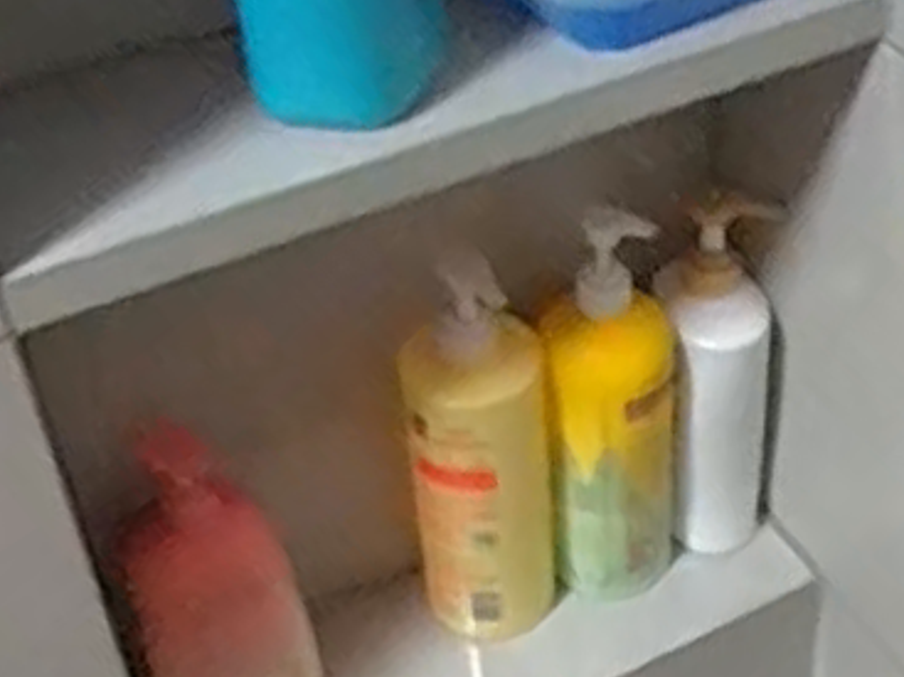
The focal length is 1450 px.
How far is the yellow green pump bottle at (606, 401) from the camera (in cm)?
86.6
